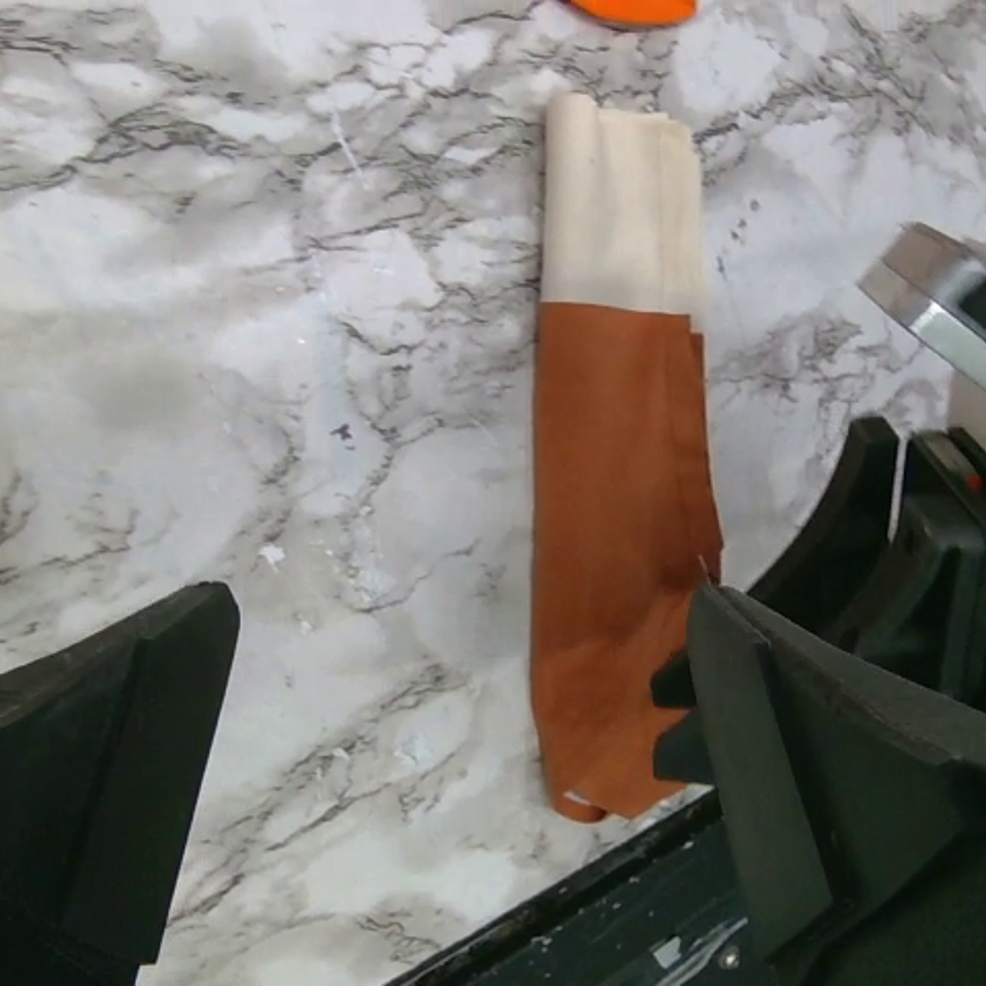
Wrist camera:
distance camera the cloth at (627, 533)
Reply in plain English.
Along the camera's viewing axis, the cloth at (627, 533) is 12.9 inches out.
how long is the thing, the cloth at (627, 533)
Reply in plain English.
End to end, the cloth at (627, 533) spans about 11.5 inches.
